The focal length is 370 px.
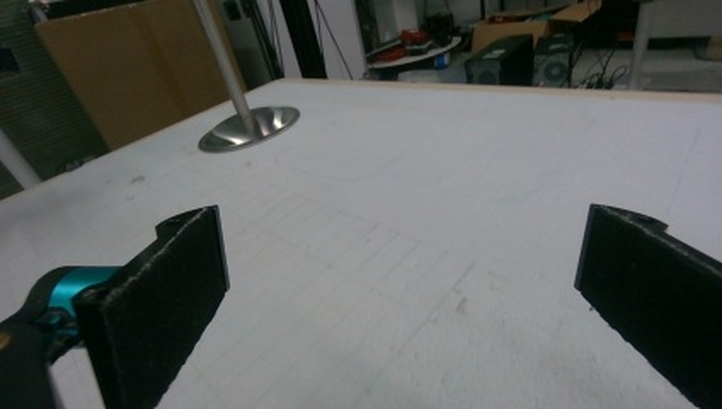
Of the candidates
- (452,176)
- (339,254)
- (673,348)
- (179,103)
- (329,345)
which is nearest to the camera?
(673,348)

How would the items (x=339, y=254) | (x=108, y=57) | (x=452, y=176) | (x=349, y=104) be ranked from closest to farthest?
1. (x=339, y=254)
2. (x=452, y=176)
3. (x=349, y=104)
4. (x=108, y=57)

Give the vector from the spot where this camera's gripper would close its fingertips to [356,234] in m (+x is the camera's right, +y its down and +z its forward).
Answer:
(-0.012, 0.015, 0.151)

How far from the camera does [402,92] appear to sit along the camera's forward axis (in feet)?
1.667

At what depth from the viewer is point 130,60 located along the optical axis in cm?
166.8

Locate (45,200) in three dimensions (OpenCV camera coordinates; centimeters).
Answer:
(-40.7, -0.5, 47.4)

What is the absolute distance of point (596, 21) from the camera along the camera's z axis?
2.232m

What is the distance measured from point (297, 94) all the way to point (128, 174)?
11.29 inches

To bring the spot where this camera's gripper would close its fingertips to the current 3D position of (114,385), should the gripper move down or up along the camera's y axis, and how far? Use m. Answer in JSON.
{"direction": "down", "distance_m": 0.020}

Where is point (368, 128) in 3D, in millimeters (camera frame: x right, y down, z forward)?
(9, -86, 425)

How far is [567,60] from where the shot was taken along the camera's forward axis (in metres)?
1.499

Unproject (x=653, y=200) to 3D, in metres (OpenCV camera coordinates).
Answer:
(0.179, -0.002, 0.225)

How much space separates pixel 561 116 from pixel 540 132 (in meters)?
0.036

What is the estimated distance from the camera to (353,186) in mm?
322

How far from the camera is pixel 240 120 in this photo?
0.524m

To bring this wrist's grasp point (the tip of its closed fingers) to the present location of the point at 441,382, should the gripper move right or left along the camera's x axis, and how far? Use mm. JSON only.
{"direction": "right", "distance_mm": 26}

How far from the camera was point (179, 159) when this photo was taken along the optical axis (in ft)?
1.601

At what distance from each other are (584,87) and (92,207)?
1989 mm

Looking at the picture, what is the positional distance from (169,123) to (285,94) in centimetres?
147.4

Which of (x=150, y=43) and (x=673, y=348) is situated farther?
(x=150, y=43)

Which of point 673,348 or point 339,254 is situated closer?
point 673,348

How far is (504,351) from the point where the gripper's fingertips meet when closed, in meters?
0.098

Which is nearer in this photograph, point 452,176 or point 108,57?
point 452,176

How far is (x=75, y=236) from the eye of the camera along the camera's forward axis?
364 mm

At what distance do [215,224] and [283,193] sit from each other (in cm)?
25.6

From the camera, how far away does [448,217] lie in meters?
0.256

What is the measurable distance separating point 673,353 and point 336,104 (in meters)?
0.504
